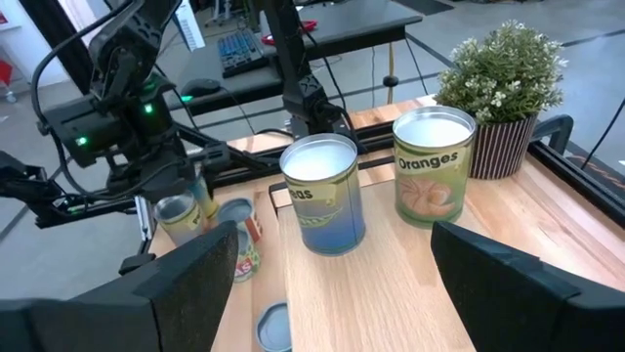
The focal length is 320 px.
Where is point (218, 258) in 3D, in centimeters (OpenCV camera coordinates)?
(-2.5, 2.2, 8.7)

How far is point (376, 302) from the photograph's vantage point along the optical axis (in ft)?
0.868

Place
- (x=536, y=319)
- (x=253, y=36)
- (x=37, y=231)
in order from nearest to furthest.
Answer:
(x=536, y=319)
(x=253, y=36)
(x=37, y=231)

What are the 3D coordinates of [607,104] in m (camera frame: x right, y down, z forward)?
(1.988, -0.496, 2.084)

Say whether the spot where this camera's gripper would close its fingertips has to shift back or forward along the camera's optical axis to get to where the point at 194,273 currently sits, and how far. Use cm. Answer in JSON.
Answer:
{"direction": "back", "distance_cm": 3.6}

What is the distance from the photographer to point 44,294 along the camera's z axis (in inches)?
64.53

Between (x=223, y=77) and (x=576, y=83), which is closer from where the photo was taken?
(x=223, y=77)

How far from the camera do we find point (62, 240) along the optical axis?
6.480ft

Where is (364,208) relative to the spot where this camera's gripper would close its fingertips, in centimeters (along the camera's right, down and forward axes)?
(5.1, 1.5, 24.3)

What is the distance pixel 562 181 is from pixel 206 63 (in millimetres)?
1096

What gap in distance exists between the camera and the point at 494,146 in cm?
50.1

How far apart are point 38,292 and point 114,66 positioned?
193.1cm

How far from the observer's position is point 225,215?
52.9 centimetres

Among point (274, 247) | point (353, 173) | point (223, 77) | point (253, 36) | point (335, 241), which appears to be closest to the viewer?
point (353, 173)

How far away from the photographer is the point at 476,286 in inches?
3.27

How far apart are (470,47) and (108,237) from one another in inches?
84.05

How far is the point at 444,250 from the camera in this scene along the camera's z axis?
0.324ft

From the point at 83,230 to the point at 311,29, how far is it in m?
1.967

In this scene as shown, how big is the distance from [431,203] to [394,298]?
92mm

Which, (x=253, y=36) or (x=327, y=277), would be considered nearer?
(x=327, y=277)

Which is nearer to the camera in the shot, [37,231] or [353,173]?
[353,173]

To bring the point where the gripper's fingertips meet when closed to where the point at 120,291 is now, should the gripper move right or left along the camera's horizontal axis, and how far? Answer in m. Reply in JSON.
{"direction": "left", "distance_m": 0.047}

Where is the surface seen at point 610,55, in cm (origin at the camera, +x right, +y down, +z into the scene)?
(248.1, -101.6, 258.1)

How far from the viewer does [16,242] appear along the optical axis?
2.047 meters

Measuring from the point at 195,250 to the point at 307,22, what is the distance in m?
1.046

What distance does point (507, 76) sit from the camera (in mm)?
445

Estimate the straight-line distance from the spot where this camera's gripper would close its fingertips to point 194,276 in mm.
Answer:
52
